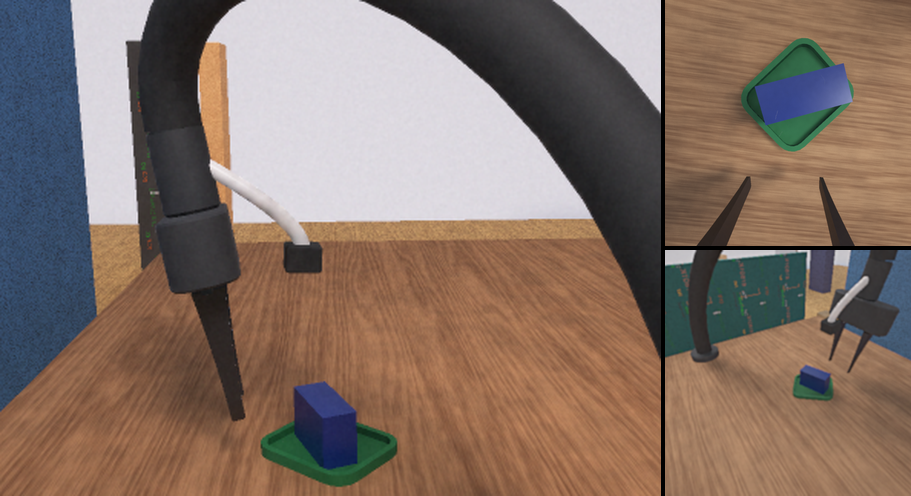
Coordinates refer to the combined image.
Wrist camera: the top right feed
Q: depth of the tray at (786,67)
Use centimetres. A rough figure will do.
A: Maybe 16 centimetres.
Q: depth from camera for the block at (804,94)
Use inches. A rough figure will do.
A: It's roughly 4 inches from the lens.
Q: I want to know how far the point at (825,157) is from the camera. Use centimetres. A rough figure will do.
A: Roughly 17 centimetres from the viewpoint.
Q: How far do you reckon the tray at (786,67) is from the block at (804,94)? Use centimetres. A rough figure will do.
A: I get 6 centimetres.
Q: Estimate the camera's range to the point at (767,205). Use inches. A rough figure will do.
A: I'd say 7 inches.
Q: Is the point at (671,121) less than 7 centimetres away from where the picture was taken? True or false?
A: False
